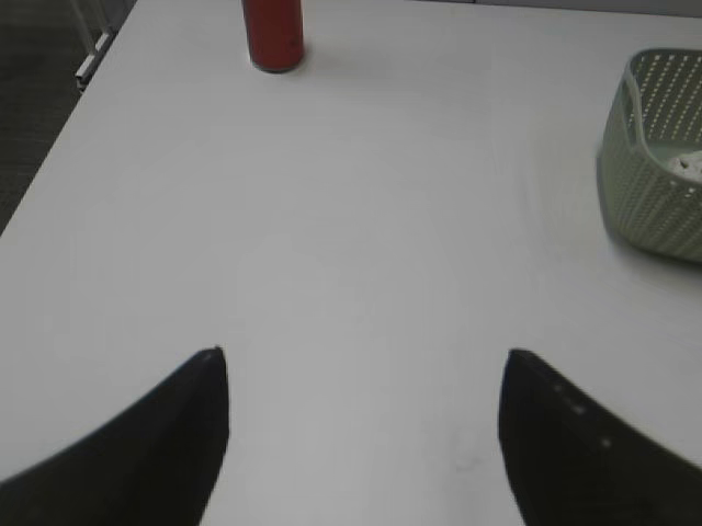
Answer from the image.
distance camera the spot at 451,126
I'd estimate 50.1 centimetres.
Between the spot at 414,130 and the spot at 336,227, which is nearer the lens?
The nearer one is the spot at 336,227.
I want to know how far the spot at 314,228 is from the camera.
The depth is 42.1 centimetres.
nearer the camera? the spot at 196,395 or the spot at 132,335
The spot at 196,395 is nearer the lens.
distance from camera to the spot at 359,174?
Estimated at 45.7 centimetres.
